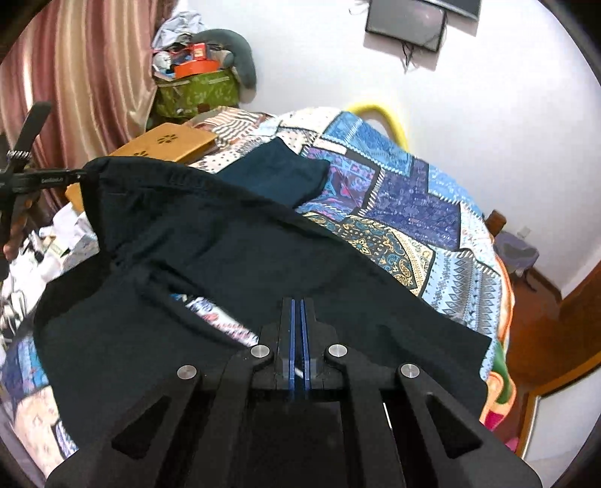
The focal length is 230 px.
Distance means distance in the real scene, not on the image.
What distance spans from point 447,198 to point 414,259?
0.233 meters

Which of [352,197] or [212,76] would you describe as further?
[212,76]

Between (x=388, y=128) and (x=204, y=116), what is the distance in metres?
1.000

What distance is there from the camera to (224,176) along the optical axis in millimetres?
455

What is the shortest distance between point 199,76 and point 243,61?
31.3 centimetres

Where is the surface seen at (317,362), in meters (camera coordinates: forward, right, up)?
(0.075, 0.008, -0.040)

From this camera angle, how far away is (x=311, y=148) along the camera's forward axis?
540 millimetres

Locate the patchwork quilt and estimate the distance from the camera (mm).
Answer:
(406, 210), 429 mm

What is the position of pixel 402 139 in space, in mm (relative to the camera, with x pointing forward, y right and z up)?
(1130, 633, 649)

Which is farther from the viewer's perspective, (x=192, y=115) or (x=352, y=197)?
(x=192, y=115)

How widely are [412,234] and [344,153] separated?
26.9 cm

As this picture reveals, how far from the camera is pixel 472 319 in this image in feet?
0.869

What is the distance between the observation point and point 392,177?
50.6cm

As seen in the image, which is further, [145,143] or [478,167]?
[478,167]

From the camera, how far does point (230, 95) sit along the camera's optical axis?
132.6 cm

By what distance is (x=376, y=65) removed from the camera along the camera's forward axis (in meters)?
0.901

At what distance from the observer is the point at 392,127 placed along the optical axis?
43.77 inches

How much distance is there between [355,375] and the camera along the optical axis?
0.065 m
